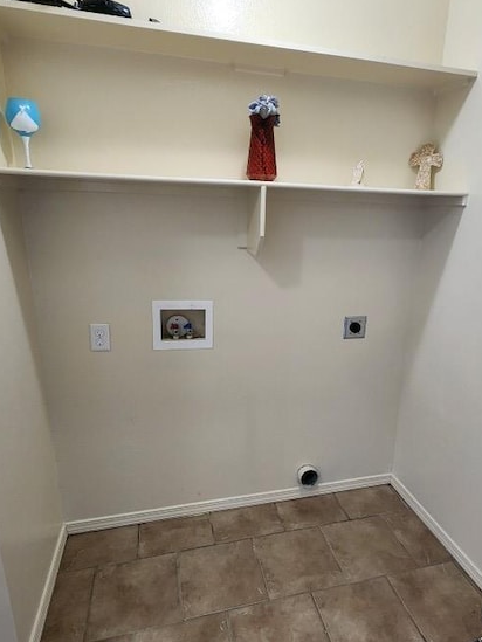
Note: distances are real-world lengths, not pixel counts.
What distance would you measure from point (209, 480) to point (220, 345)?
2.42 ft

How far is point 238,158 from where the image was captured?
5.78ft

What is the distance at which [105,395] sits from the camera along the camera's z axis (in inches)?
75.0

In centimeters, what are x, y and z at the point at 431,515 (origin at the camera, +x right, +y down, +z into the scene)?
(98, 100, 196)

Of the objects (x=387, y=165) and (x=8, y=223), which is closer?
(x=8, y=223)

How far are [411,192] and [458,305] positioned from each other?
0.54 metres

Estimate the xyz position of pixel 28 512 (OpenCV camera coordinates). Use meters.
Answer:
(-0.76, 0.70, 1.50)

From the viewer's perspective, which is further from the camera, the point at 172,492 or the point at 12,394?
the point at 172,492

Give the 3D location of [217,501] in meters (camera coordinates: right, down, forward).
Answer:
(-0.12, 0.97, 2.14)

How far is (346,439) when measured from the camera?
2.22 metres

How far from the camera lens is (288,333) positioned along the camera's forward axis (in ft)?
6.56

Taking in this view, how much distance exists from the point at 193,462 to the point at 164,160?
142 centimetres

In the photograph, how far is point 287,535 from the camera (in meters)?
1.96

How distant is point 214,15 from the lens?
162 centimetres

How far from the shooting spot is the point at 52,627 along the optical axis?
155 centimetres

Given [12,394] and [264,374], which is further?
[264,374]

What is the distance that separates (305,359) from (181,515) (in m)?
1.04

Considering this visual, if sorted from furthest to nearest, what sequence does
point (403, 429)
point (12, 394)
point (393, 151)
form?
point (403, 429), point (393, 151), point (12, 394)

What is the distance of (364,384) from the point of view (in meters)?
2.16

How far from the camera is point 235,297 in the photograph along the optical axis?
1.90 metres

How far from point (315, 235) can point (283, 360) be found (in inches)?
24.9

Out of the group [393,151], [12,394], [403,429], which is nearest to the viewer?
[12,394]

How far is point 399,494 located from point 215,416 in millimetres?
1183
